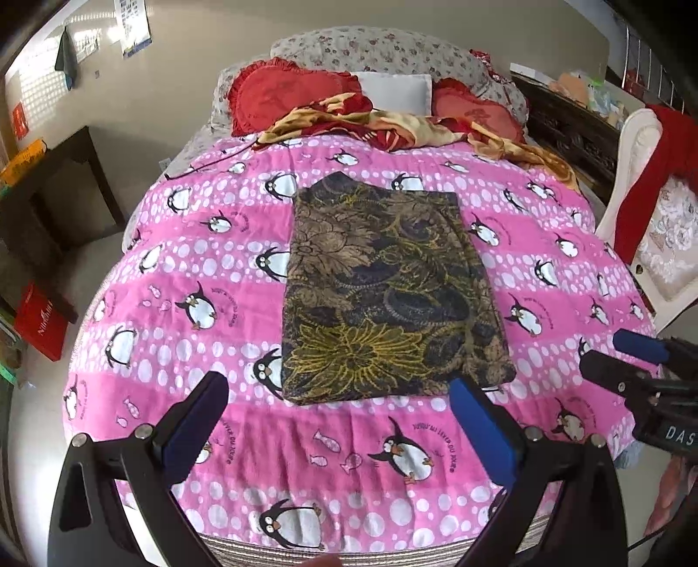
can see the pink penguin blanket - yes
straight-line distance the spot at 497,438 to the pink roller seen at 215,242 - not visible
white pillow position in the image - 395,90
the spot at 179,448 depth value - 63 mm
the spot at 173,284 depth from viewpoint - 275 mm
